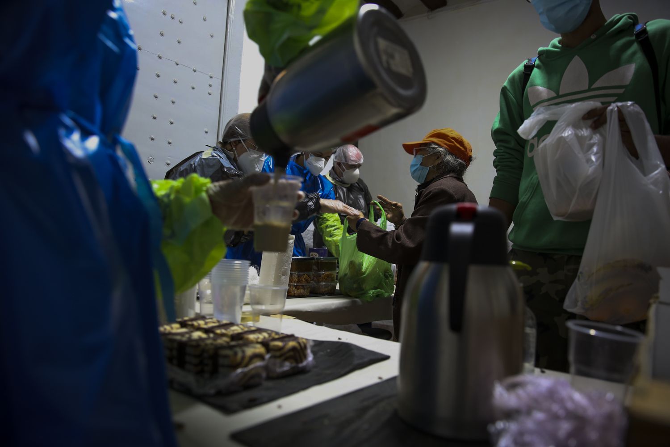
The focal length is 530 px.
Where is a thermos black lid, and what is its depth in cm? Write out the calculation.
Pixel: (480, 235)
Opposite edges: (426, 232), (506, 236)
Apparent size = sqrt((506 - 426)**2 + (236 - 232)**2) = 80 px
Real size ~ 10.6 cm
Depth = focal length * real size / apparent size = 530 * 10.6 / 80 = 70.2 cm
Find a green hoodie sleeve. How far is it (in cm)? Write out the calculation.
Pixel: (508, 140)
Opposite edges: (504, 200), (514, 70)
Apparent size = sqrt((514 - 504)**2 + (200 - 70)**2) = 130 px
Real size ~ 36.9 cm
Depth = focal length * real size / apparent size = 530 * 36.9 / 130 = 150.4 cm
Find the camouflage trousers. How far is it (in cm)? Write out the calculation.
Pixel: (550, 303)
Opposite edges: (540, 252), (567, 370)
Apparent size = sqrt((567 - 540)**2 + (370 - 252)**2) = 121 px
Real size ~ 30.1 cm
Depth = focal length * real size / apparent size = 530 * 30.1 / 121 = 131.8 cm
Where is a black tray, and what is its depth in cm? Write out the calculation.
Pixel: (283, 386)
Opposite edges: (209, 405), (384, 354)
Apparent size = sqrt((384 - 209)**2 + (405 - 354)**2) = 182 px
Real size ~ 29.5 cm
Depth = focal length * real size / apparent size = 530 * 29.5 / 182 = 85.9 cm
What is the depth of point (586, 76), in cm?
132.3
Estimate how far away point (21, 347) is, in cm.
56.7
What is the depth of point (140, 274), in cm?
66.8
